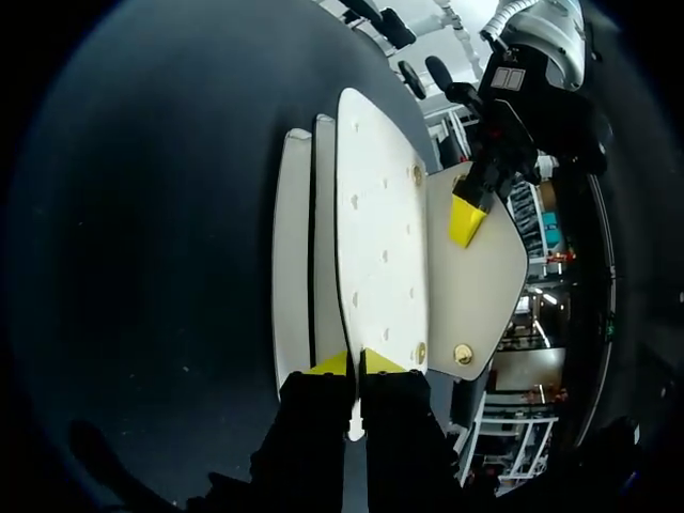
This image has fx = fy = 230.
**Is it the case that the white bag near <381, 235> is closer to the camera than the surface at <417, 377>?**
nope

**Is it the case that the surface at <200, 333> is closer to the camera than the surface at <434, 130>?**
yep

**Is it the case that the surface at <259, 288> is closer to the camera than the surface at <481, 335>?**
yep

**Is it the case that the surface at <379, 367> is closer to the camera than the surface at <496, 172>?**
yep

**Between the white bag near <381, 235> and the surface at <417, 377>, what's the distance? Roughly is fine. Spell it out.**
eighty-three millimetres

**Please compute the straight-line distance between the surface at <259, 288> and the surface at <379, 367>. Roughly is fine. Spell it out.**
eighty millimetres

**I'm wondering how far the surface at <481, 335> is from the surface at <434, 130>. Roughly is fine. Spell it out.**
one thousand one hundred seventy-eight millimetres

